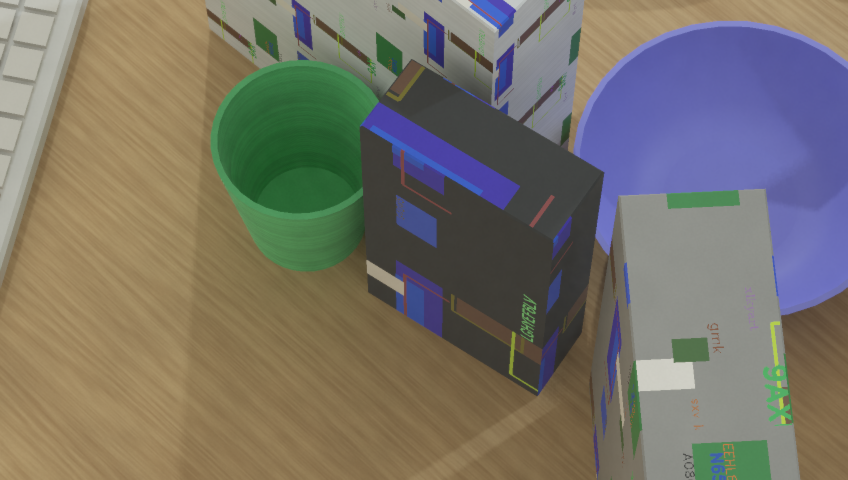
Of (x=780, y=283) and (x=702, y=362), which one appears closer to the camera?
(x=702, y=362)

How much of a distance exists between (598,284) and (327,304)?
12.6cm

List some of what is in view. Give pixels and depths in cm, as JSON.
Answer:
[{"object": "box", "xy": [477, 225], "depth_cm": 104.8}]

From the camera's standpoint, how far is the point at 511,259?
105.5cm

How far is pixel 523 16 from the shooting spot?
103.1cm

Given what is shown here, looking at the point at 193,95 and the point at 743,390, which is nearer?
the point at 743,390

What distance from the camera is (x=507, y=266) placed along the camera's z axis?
1.064 metres

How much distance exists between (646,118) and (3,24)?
310 mm

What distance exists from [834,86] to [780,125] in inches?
1.31

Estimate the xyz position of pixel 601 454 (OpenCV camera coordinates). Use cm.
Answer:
(7.7, 9.3, 112.1)

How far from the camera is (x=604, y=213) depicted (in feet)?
3.875

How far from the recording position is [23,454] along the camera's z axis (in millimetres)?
1158

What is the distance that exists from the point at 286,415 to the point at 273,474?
29 millimetres

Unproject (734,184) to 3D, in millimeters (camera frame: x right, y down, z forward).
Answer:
(146, -26, 1209)

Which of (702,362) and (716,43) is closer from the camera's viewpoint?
(702,362)

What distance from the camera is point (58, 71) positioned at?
1225 millimetres

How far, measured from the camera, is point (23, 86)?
3.992 feet

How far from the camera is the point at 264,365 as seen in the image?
1176 millimetres
